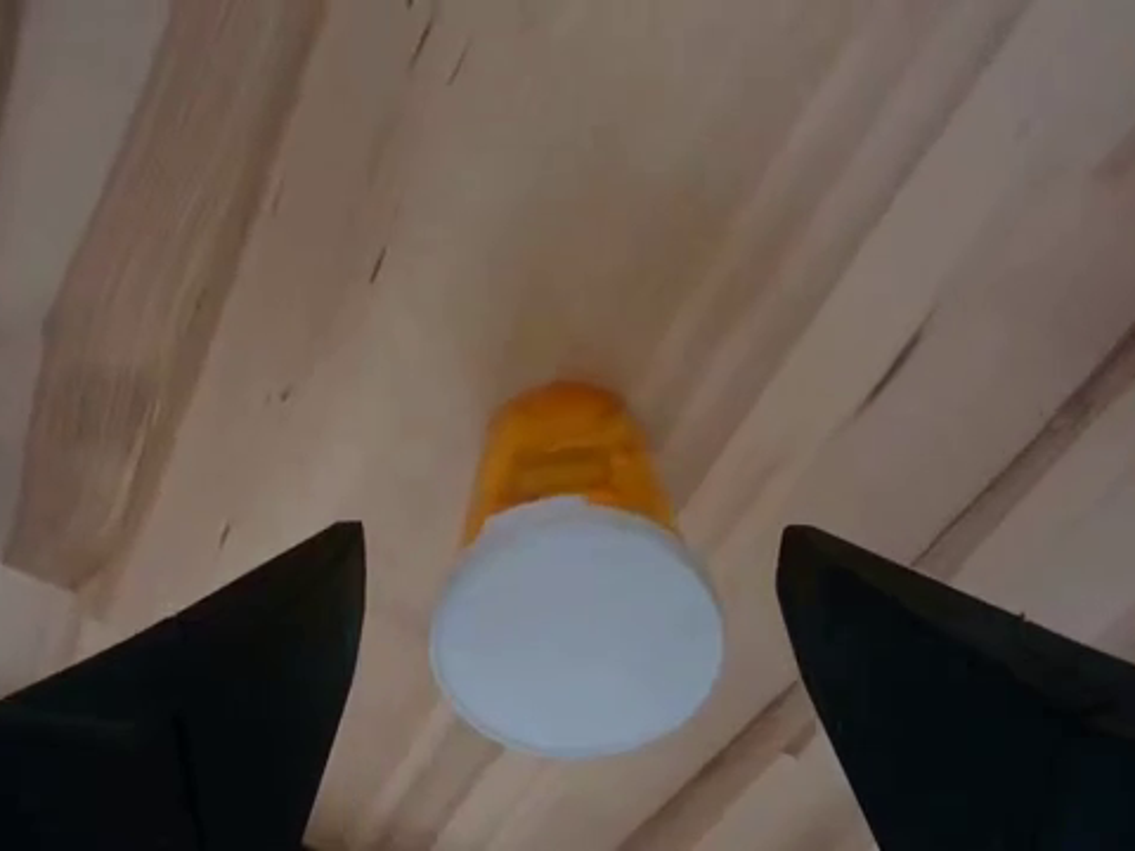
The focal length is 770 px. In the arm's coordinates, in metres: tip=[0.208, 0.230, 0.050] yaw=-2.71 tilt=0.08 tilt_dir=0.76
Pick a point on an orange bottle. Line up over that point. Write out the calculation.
Orange bottle: at (571, 601)
Going straight down, the gripper lands at: (588, 565)
Gap right in the picture ~ -0.003 m
Gap up in the picture ~ -0.004 m
Picture right, in the arm's axes = (cos(yaw), sin(yaw)) = (cos(-2.71), sin(-2.71)) = (-0.908, -0.418)
Picture up, in the arm's axes = (-sin(yaw), cos(yaw)) = (0.418, -0.908)
Move = gap right * picture right + gap up * picture up = -0.003 * (-0.908, -0.418) + (-0.004) * (0.418, -0.908) = (0.001, 0.005) m
New position = tip + move = (0.208, 0.230) + (0.001, 0.005) = (0.209, 0.235) m
Distance to move = sqrt(0.001**2 + 0.005**2) = 0.005 m
Lined up already (within 0.02 m)? 0.005 < 0.02, so yes
